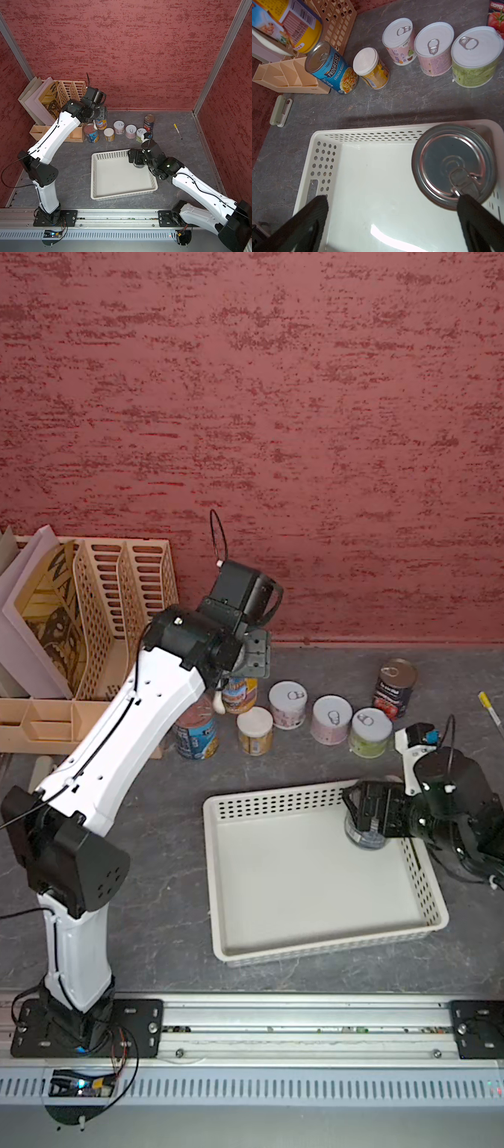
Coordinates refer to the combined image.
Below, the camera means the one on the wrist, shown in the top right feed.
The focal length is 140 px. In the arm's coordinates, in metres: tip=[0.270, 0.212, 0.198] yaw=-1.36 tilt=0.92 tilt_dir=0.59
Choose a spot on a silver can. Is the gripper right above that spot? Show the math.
Silver can: at (452, 161)
Spot straight below the gripper: (420, 195)
Error right in the image ≈ 0.039 m
Error up in the image ≈ 0.034 m
Image right, in the arm's axes = (cos(yaw), sin(yaw)) = (cos(-1.36), sin(-1.36)) = (0.209, -0.978)
Image up, in the arm's axes = (-sin(yaw), cos(yaw)) = (0.978, 0.209)
Move = error right × image right + error up × image up = 0.039 × (0.209, -0.978) + 0.034 × (0.978, 0.209) = (0.041, -0.031) m
New position = tip + move = (0.270, 0.212) + (0.041, -0.031) = (0.311, 0.181) m
Length of the move = √(0.041² + (-0.031)²) = 0.051 m
Lined up (within 0.02 m)? 0.051 ≥ 0.02, so no
